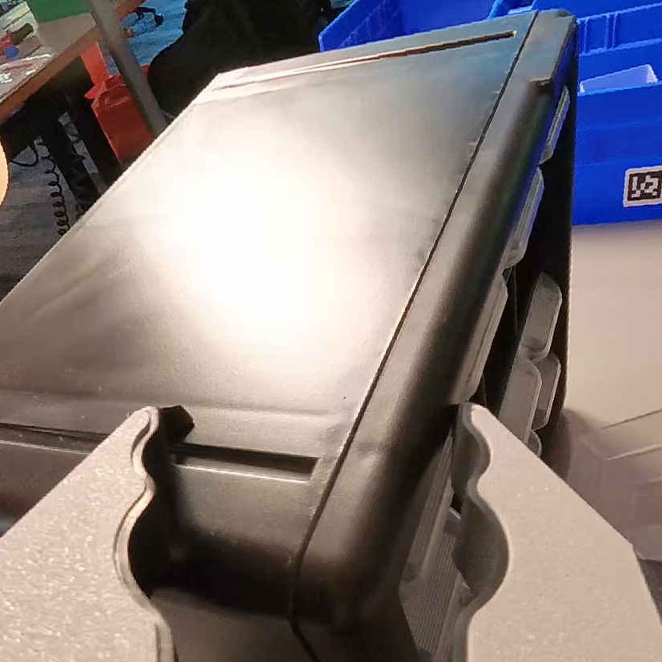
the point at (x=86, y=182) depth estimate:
2586mm.
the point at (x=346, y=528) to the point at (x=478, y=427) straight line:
32mm.
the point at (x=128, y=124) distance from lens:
3218mm.
